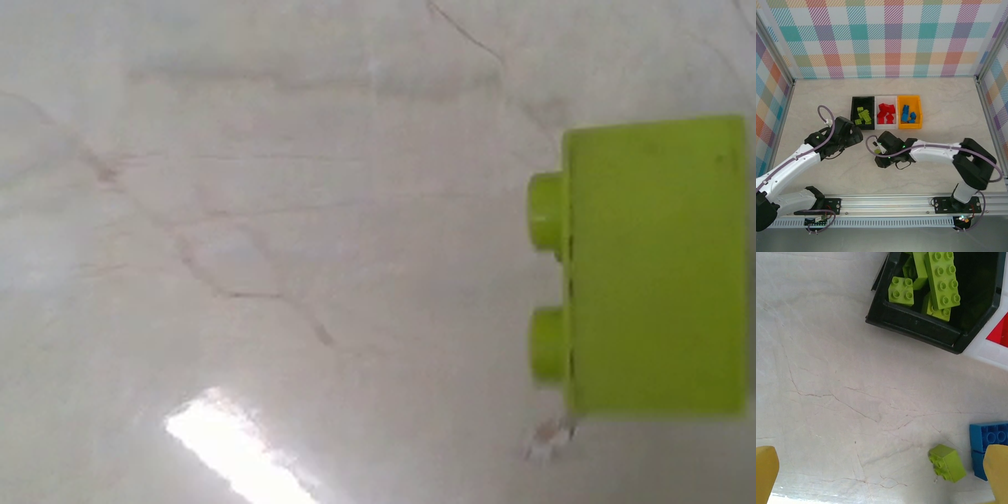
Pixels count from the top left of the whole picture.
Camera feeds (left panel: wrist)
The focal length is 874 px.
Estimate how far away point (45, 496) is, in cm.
15.8
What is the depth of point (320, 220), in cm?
13.9
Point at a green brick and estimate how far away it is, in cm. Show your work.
Location: (646, 269)
Edge pixels: (636, 124), (641, 415)
Span in the image = sqrt((641 - 636)^2 + (415 - 124)^2) = 291 px
Actual span ≈ 3.1 cm
Distance = focal length * actual span / span in the image = 874 * 3.1 / 291 = 9.3 cm
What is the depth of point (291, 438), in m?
0.14
